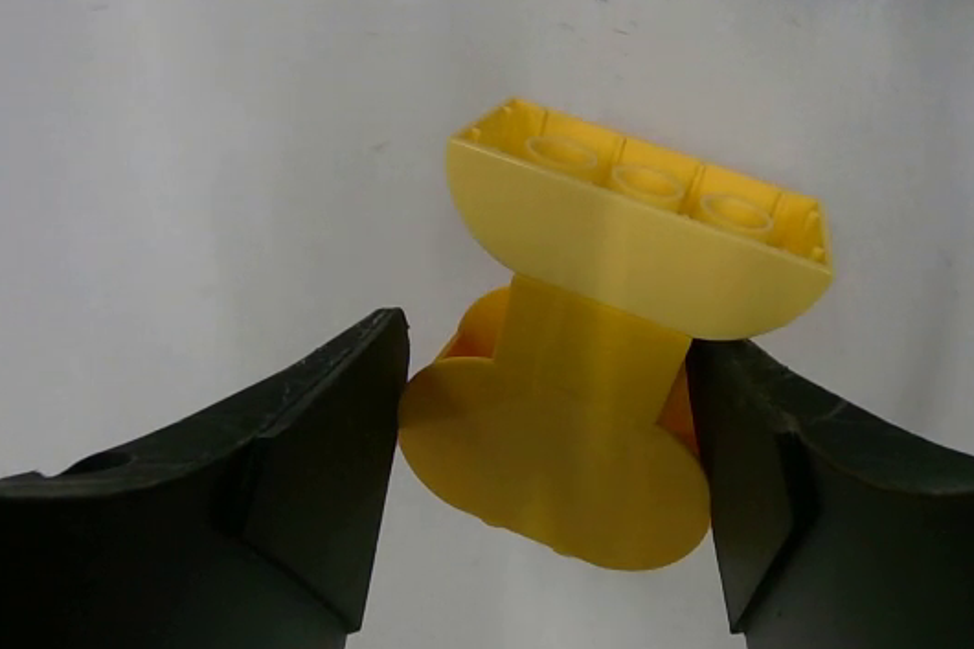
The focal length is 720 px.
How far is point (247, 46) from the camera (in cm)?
19.5
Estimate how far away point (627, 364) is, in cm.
11.8
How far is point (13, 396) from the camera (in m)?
0.256
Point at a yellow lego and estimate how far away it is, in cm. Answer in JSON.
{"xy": [638, 247], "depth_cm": 10.8}
